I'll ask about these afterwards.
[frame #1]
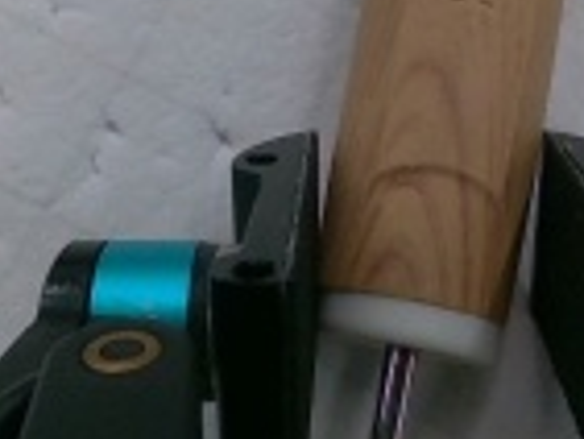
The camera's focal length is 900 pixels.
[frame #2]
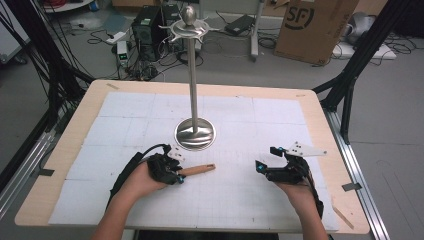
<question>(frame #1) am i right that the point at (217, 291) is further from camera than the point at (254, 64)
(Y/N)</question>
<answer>N</answer>
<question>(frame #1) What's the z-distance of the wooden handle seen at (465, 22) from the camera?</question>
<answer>8.6 centimeters</answer>
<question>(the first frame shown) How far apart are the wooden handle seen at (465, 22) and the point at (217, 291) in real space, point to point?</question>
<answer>3.7 centimeters</answer>
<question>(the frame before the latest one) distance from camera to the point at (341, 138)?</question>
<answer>9.0 centimeters</answer>
